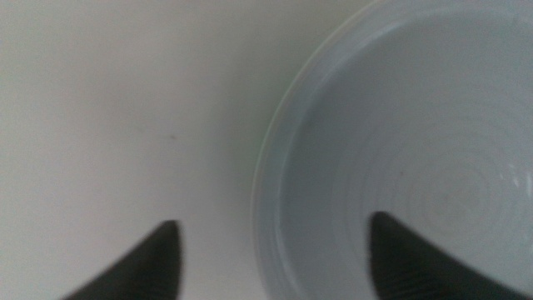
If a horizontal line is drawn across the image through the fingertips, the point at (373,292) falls below it.
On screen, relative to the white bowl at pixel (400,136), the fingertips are lower.
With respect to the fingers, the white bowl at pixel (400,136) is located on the right.
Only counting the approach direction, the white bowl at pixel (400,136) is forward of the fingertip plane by 2.6 inches.
